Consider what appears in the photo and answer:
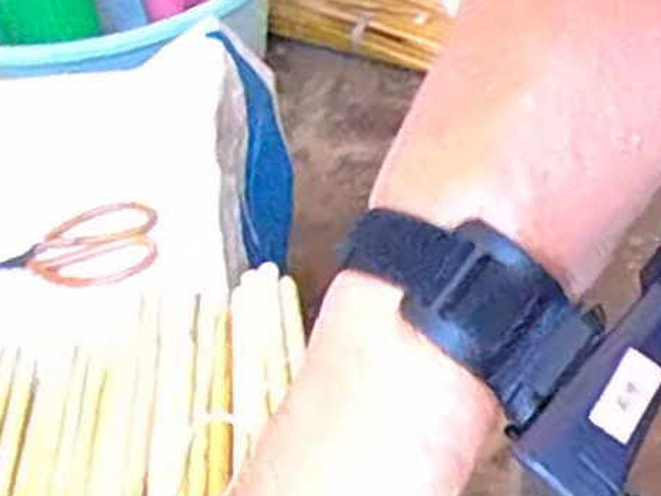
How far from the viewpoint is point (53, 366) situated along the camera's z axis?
50.5 cm

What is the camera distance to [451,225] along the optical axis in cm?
27.6

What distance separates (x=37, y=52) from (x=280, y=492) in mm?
851

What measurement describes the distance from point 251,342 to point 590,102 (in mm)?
260

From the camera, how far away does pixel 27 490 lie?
44.1 centimetres

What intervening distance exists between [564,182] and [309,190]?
2.827ft

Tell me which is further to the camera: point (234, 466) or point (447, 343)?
point (234, 466)

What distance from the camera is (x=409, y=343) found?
0.886 ft

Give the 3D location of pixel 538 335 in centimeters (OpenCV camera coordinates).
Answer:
(5.9, 2.5, 27.6)

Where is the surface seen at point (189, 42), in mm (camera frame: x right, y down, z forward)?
(-118, -172, 808)

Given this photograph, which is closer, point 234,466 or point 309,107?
point 234,466

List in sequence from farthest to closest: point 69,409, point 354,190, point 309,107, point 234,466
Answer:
1. point 309,107
2. point 354,190
3. point 69,409
4. point 234,466

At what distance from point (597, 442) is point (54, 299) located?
36.4cm

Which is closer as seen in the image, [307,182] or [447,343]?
[447,343]

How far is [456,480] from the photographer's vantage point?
270 mm

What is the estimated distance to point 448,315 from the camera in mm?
268

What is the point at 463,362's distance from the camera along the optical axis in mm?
271

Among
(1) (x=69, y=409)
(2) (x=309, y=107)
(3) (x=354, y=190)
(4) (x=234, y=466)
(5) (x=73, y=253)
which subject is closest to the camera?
(4) (x=234, y=466)

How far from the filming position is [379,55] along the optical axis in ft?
4.40

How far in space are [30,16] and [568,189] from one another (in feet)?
3.69

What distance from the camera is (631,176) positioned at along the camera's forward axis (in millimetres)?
285

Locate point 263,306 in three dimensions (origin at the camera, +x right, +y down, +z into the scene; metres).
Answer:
(-0.035, 0.031, 0.508)

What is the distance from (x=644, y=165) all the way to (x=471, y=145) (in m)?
0.05
